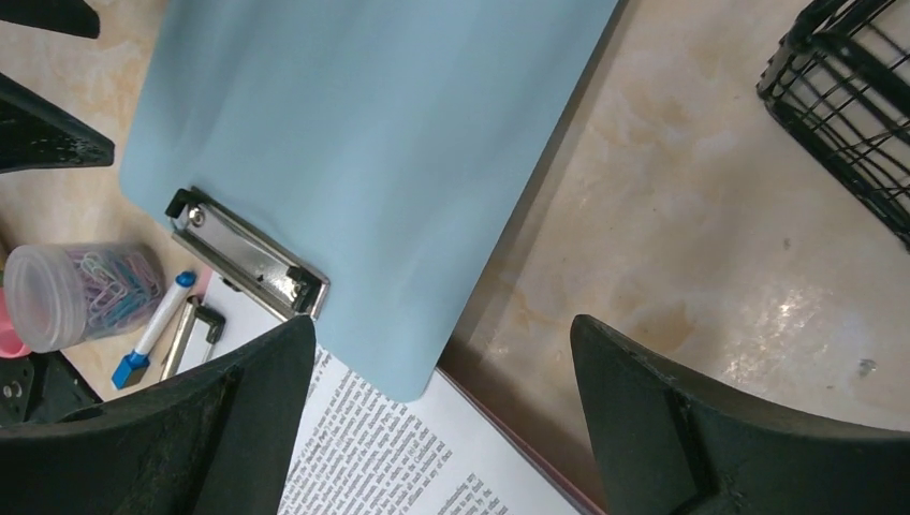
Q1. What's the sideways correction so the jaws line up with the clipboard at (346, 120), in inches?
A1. left 1.7in

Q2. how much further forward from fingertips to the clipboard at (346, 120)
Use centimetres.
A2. around 9.5cm

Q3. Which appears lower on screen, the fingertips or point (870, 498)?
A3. point (870, 498)

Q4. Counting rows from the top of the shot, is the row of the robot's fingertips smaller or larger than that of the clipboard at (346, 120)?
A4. larger

